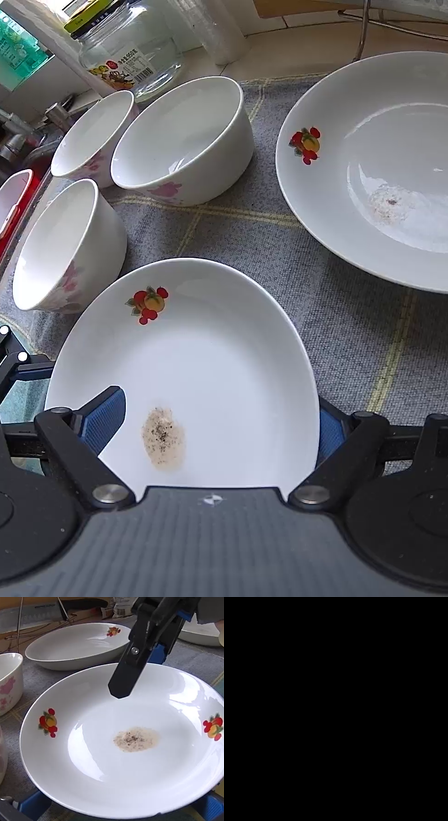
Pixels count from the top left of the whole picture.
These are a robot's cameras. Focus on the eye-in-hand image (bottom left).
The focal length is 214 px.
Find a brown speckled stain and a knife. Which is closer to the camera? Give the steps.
Brown speckled stain: at (135, 739), depth ≈ 18.3 cm
Knife: at (30, 617), depth ≈ 34.0 cm
Depths: 18.3 < 34.0
Closer: brown speckled stain
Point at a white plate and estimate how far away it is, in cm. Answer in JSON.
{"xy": [130, 771], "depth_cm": 15.8}
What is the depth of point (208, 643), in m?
0.328
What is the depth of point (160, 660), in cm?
23.2
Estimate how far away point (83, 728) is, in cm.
19.6
